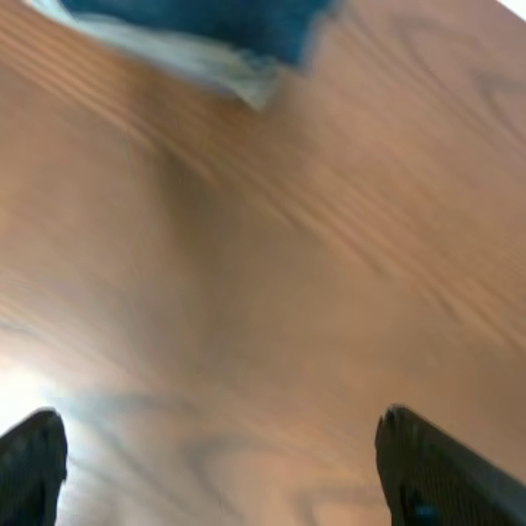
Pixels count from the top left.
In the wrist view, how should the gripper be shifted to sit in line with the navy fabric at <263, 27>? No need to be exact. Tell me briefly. Just 0.03 meters right and 0.08 meters up.
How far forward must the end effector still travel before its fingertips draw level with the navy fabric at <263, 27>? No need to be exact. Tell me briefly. That'd be 0.35 meters.
